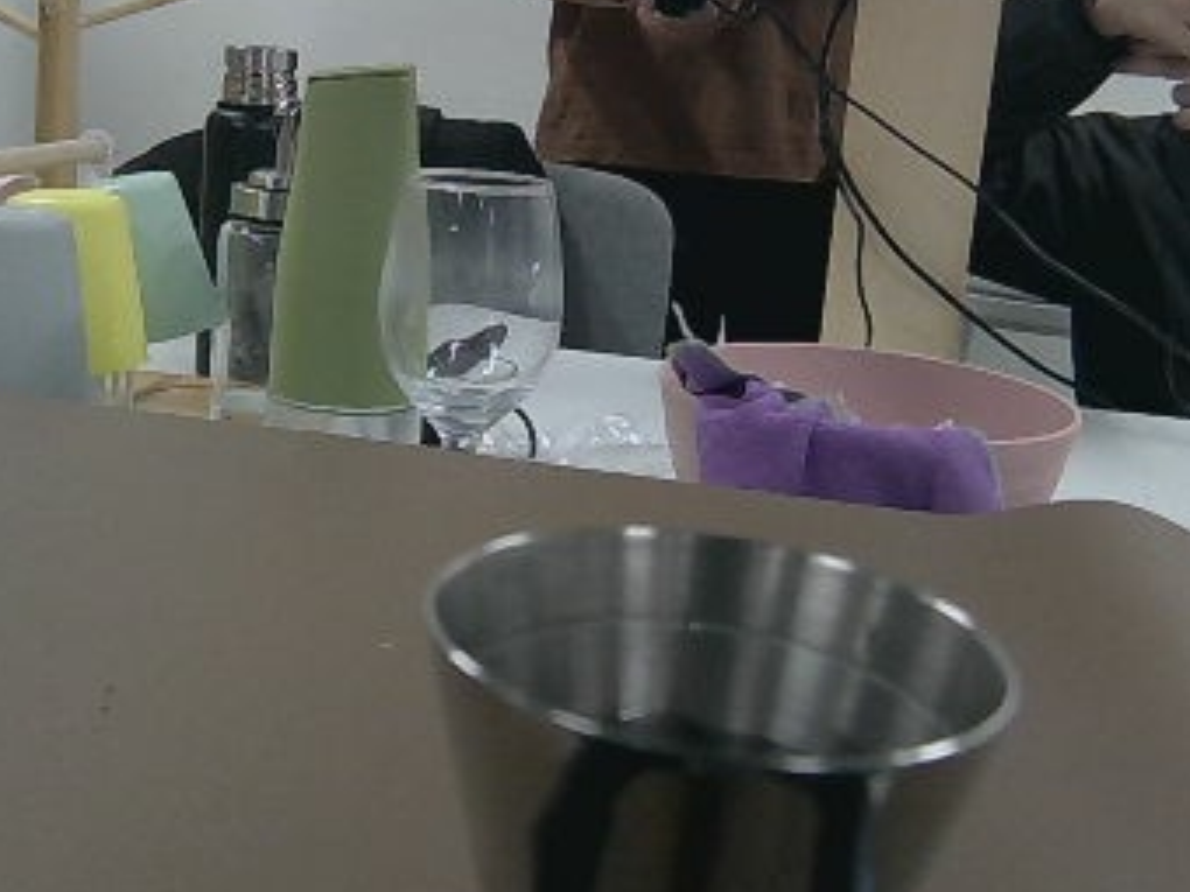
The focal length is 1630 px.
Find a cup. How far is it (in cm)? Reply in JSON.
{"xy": [757, 858], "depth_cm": 11.7}
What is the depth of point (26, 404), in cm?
62.0
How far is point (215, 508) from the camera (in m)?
0.51
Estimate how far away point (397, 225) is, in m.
0.65
